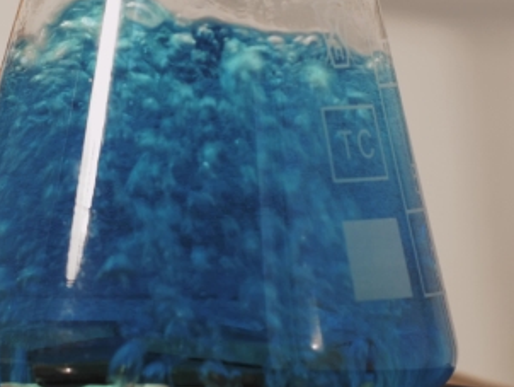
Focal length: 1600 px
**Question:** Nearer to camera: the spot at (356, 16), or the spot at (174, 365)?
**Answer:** the spot at (174, 365)

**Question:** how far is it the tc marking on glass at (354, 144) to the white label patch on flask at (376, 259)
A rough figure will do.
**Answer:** approximately 19 mm

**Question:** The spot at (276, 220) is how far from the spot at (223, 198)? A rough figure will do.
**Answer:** approximately 8 mm

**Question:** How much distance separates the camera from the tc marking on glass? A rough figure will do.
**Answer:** approximately 247 mm

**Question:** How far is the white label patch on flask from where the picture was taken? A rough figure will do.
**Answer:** approximately 242 mm

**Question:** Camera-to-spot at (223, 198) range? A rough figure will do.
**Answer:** approximately 232 mm

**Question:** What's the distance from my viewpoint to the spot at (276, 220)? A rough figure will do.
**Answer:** approximately 232 mm

